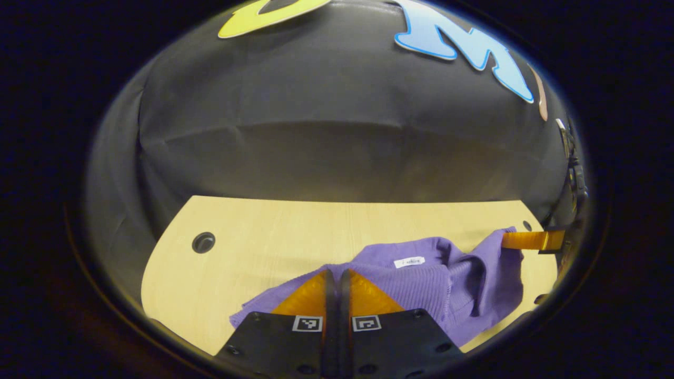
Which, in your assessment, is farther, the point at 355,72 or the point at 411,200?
the point at 411,200

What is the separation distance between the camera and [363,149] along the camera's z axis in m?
0.31

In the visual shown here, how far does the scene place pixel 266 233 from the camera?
27.6 cm

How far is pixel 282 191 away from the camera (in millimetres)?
375

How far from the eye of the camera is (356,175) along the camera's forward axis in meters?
0.34

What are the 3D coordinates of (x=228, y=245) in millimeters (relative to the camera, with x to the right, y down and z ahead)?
(-192, 104, 240)

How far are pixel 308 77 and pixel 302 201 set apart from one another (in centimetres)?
28.7

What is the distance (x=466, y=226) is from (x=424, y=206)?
0.12 m

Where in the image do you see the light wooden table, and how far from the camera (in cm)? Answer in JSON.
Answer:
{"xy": [274, 236], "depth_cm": 27.2}

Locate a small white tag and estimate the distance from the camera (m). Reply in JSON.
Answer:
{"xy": [409, 261], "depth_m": 0.228}

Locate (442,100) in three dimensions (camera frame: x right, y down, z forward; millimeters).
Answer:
(208, -210, 235)

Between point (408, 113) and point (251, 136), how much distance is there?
31.4 cm

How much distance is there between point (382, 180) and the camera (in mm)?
349

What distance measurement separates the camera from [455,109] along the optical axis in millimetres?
244

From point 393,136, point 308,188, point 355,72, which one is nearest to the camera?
point 355,72

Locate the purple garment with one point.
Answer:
(421, 286)

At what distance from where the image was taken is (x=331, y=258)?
0.24 metres

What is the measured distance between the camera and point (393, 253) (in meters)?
0.24

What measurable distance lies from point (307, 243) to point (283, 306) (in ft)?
0.57

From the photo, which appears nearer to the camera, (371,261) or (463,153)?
(371,261)
